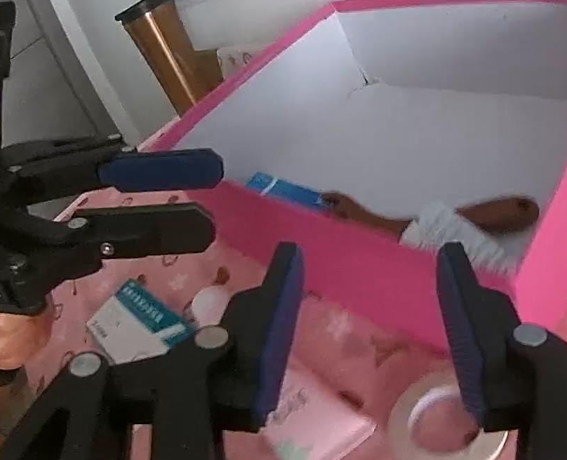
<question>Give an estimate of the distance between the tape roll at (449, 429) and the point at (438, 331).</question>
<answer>5.3 centimeters.</answer>
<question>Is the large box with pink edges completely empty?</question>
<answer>No, it has things inside.</answer>
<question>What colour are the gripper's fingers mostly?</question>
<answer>The gripper's fingers are mostly black.</answer>
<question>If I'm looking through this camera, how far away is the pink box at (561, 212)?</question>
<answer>13.8 centimeters.</answer>
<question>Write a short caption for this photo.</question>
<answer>Black gripper fingers reach towards an open pink and white box on a patterned pink cloth.</answer>
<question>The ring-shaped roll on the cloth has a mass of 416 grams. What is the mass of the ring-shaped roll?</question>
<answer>The ring-shaped roll has a mass of 416 grams.</answer>
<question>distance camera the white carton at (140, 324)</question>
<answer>32.3 centimeters.</answer>
